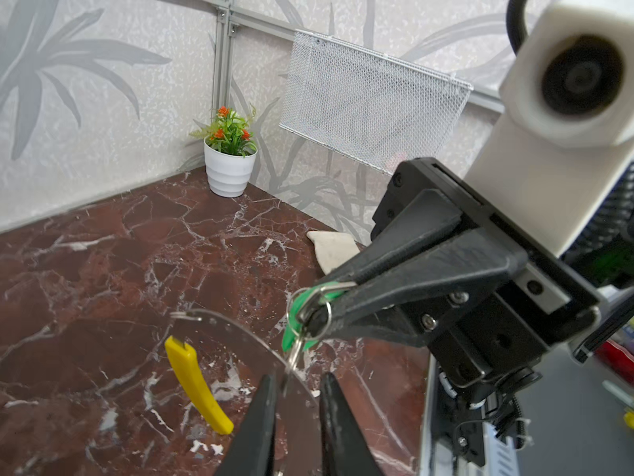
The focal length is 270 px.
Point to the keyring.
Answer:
(300, 316)

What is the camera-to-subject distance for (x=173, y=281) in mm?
441

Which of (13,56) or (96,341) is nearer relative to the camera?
(96,341)

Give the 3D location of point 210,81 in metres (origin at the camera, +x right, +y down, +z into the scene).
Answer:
(-0.300, -0.408, 0.721)

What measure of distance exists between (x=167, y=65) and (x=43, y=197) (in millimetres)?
370

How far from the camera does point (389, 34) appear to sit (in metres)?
0.56

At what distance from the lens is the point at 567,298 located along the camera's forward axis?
113mm

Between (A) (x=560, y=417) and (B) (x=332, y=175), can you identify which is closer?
(A) (x=560, y=417)

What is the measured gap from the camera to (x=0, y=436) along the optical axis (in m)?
0.24

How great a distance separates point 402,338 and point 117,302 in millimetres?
425

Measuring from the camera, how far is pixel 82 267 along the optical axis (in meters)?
0.41

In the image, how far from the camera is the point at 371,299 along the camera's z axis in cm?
10.2

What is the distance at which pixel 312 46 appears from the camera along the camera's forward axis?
58.3cm

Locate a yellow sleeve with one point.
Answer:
(195, 383)

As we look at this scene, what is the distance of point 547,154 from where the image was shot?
0.352ft

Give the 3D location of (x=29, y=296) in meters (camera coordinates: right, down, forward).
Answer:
(-0.406, 0.077, 0.348)

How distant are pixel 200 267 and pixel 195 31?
0.54m

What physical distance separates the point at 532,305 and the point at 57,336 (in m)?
0.48

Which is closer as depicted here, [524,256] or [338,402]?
[338,402]
